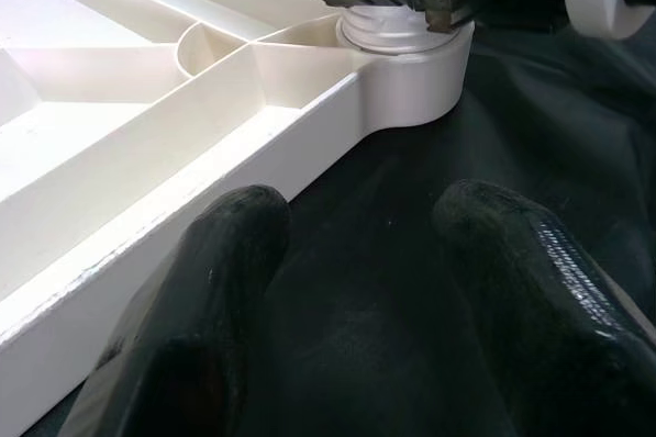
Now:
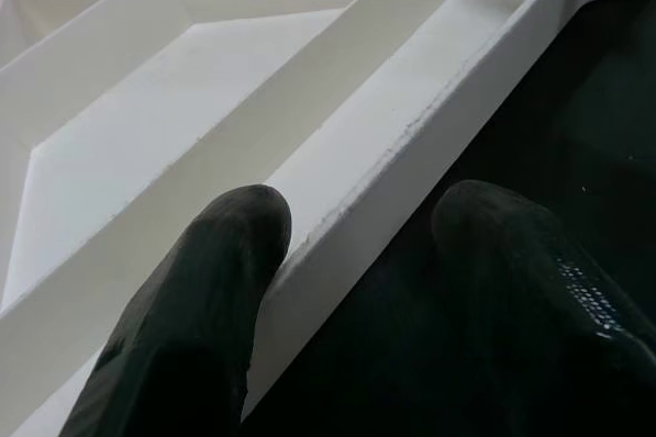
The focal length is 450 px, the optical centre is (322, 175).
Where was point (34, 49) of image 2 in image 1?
out of view
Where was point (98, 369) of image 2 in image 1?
on the gripper
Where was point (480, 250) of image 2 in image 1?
on the gripper
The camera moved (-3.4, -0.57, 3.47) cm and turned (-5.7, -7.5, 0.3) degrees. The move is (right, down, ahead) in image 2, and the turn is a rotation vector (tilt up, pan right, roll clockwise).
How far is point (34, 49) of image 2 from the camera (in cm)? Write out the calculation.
In image 1: out of view, so can't triangulate
Depth by eye ≈ 19.3 cm
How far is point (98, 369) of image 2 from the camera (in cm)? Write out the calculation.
In image 1: it moves with the camera, so can't triangulate
Depth by eye ≈ 5.8 cm
